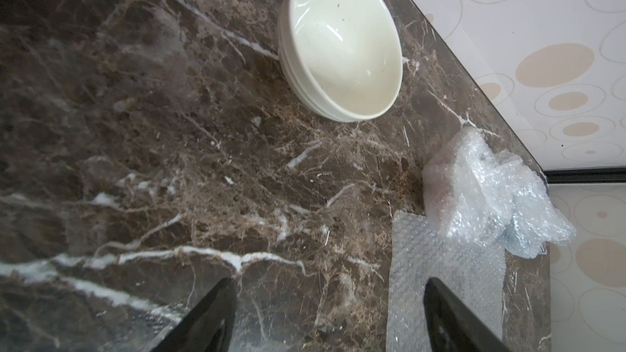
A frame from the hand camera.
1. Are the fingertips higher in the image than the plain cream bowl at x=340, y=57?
No.
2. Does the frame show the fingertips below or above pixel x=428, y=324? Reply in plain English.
The fingertips appear above pixel x=428, y=324 in the frame.
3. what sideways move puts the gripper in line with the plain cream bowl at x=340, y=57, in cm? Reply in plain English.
The side-to-side move that centers the gripper on the plain cream bowl at x=340, y=57 is 1.2 centimetres to the right.
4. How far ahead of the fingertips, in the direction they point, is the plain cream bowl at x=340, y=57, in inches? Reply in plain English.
The along-axis distance from the fingertips to the plain cream bowl at x=340, y=57 works out to 7.4 inches.
